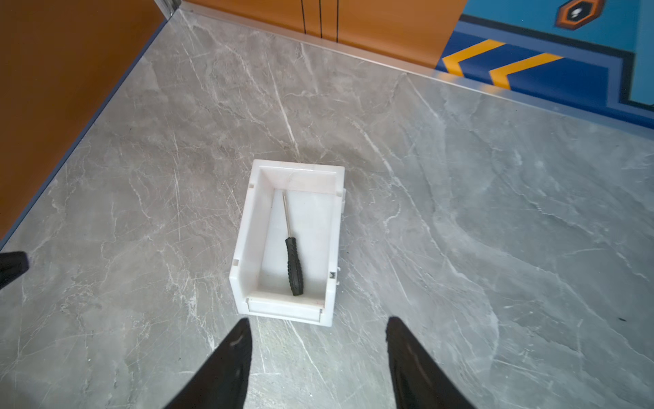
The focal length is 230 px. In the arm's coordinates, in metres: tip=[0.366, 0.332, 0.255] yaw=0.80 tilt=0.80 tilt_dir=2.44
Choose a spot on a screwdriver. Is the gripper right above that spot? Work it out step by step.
Screwdriver: pixel (296, 280)
Going straight down, the gripper lands at: (334, 304)
Gap right in the picture ≈ -0.053 m
Gap up in the picture ≈ 0.026 m
Picture right, in the arm's axes = (cos(yaw), sin(yaw)) = (cos(0.80), sin(0.80)) = (0.697, 0.717)
Picture up, in the arm's axes = (-sin(yaw), cos(yaw)) = (-0.717, 0.697)
Move = gap right × picture right + gap up × picture up = -0.053 × (0.697, 0.717) + 0.026 × (-0.717, 0.697) = (-0.056, -0.020) m
Target = tip + move = (0.366, 0.332) + (-0.056, -0.020) = (0.310, 0.312) m
Length of the move = √((-0.056)² + (-0.020)²) = 0.059 m
Lined up (within 0.02 m)? 0.059 ≥ 0.02, so no
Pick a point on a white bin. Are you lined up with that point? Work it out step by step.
White bin: pixel (312, 183)
Going straight down, the gripper lands at: (334, 304)
Gap right in the picture ≈ -0.030 m
Gap up in the picture ≈ 0.149 m
Picture right, in the arm's axes = (cos(yaw), sin(yaw)) = (cos(0.80), sin(0.80)) = (0.697, 0.717)
Picture up, in the arm's axes = (-sin(yaw), cos(yaw)) = (-0.717, 0.697)
Move = gap right × picture right + gap up × picture up = -0.030 × (0.697, 0.717) + 0.149 × (-0.717, 0.697) = (-0.128, 0.082) m
Target = tip + move = (0.366, 0.332) + (-0.128, 0.082) = (0.238, 0.414) m
Length of the move = √((-0.128)² + 0.082²) = 0.152 m
Lined up (within 0.02 m)? 0.152 ≥ 0.02, so no
